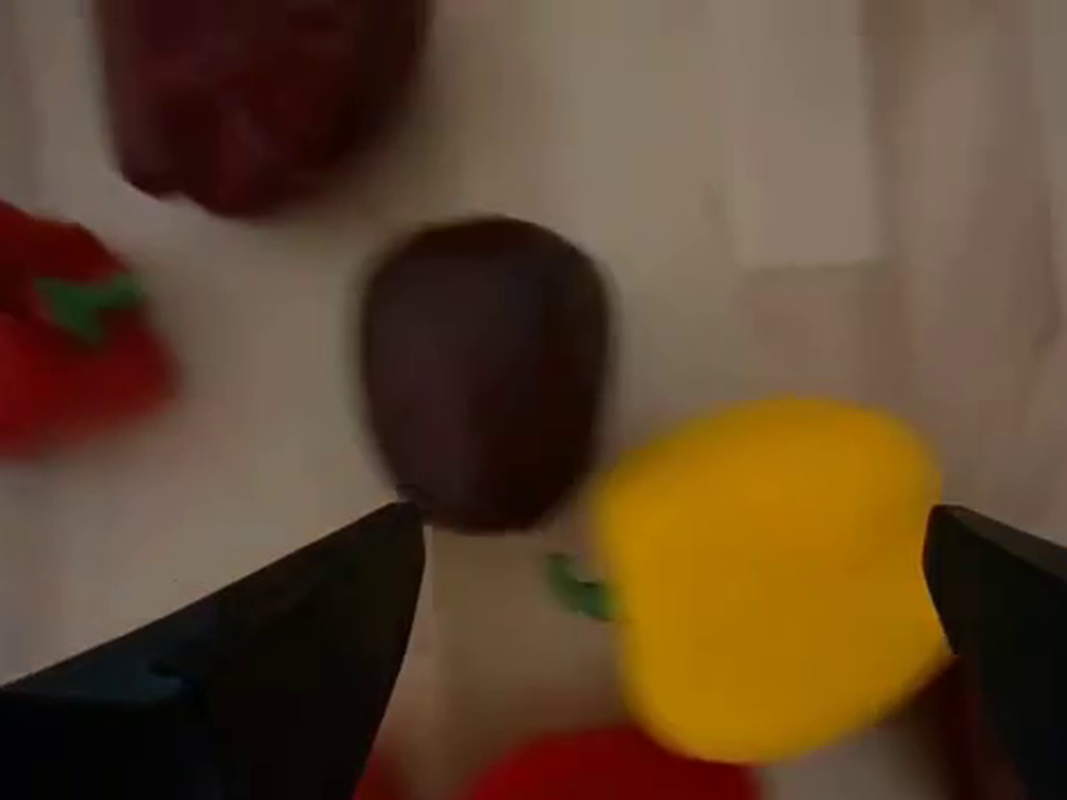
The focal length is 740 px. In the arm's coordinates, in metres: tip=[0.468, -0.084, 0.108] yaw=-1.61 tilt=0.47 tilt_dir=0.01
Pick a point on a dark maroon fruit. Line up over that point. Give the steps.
Dark maroon fruit: at (483, 362)
Going straight down, the gripper lands at: (674, 534)
Error right in the image ≈ -0.044 m
Error up in the image ≈ 0.038 m
Image right, in the arm's axes = (cos(yaw), sin(yaw)) = (cos(-1.61), sin(-1.61)) = (-0.039, -0.999)
Image up, in the arm's axes = (-sin(yaw), cos(yaw)) = (0.999, -0.039)
Move = error right × image right + error up × image up = -0.044 × (-0.039, -0.999) + 0.038 × (0.999, -0.039) = (0.040, 0.042) m
New position = tip + move = (0.468, -0.084) + (0.040, 0.042) = (0.508, -0.042) m
Distance to move = √(0.040² + 0.042²) = 0.058 m
Lined up already (within 0.02 m)? 0.058 ≥ 0.02, so no
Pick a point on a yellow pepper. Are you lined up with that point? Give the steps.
Yellow pepper: at (763, 578)
Going straight down, the gripper lands at: (674, 534)
Error right in the image ≈ 0.018 m
Error up in the image ≈ -0.009 m
Image right, in the arm's axes = (cos(yaw), sin(yaw)) = (cos(-1.61), sin(-1.61)) = (-0.039, -0.999)
Image up, in the arm's axes = (-sin(yaw), cos(yaw)) = (0.999, -0.039)
Move = error right × image right + error up × image up = 0.018 × (-0.039, -0.999) + (-0.009) × (0.999, -0.039) = (-0.010, -0.018) m
New position = tip + move = (0.468, -0.084) + (-0.010, -0.018) = (0.458, -0.102) m
Distance to move = √((-0.010)² + (-0.018)²) = 0.021 m
Lined up (within 0.02 m)? 0.021 ≥ 0.02, so no
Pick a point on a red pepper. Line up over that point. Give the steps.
Red pepper: at (12, 330)
Going straight down, the gripper lands at: (674, 534)
Error right in the image ≈ -0.158 m
Error up in the image ≈ 0.048 m
Image right, in the arm's axes = (cos(yaw), sin(yaw)) = (cos(-1.61), sin(-1.61)) = (-0.039, -0.999)
Image up, in the arm's axes = (-sin(yaw), cos(yaw)) = (0.999, -0.039)
Move = error right × image right + error up × image up = -0.158 × (-0.039, -0.999) + 0.048 × (0.999, -0.039) = (0.054, 0.156) m
New position = tip + move = (0.468, -0.084) + (0.054, 0.156) = (0.522, 0.072) m
Distance to move = √(0.054² + 0.156²) = 0.165 m
Lined up already (within 0.02 m)? 0.165 ≥ 0.02, so no
